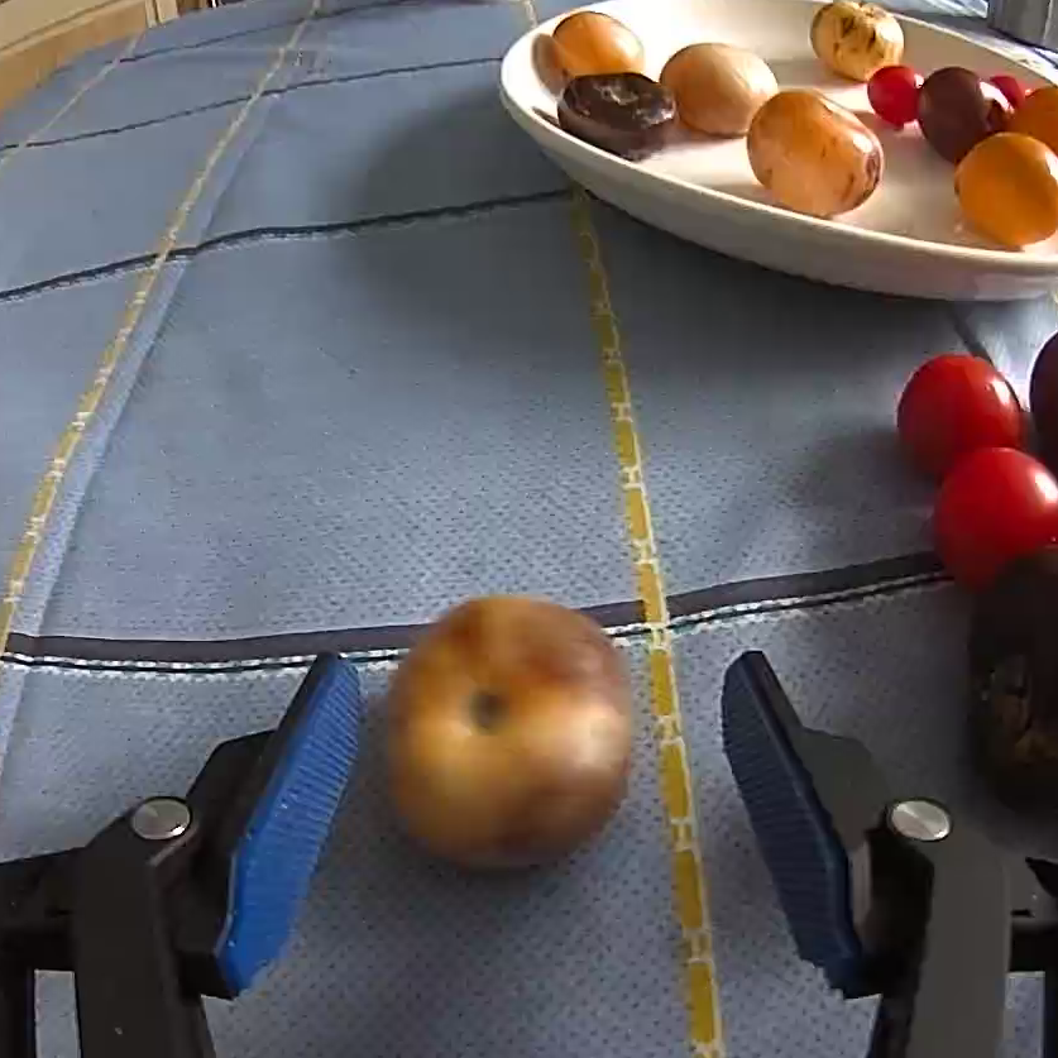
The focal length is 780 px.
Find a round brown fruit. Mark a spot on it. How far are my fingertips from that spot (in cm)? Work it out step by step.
Where the fingertips would meet: pixel (537, 679), depth ≈ 13.1 cm
Round brown fruit: pixel (511, 713), depth ≈ 11.0 cm
Ahead = object depth - fingertip depth = 11.0 - 13.1 = -2.1 cm
Right of the fingertips ≈ -0.4 cm
Down from the fingertips ≈ 0.0 cm
Straight-line distance = sqrt(ahead^2 + right^2 + down^2) = sqrt((-2.1)^2 + (-0.4)^2 + 0.0^2) = 2.1 cm
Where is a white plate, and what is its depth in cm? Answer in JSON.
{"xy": [876, 239], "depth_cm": 16.8}
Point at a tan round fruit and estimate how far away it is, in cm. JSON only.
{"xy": [722, 85], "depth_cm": 25.3}
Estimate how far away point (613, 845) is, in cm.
12.2
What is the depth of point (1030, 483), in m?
0.13
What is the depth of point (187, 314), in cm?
23.4
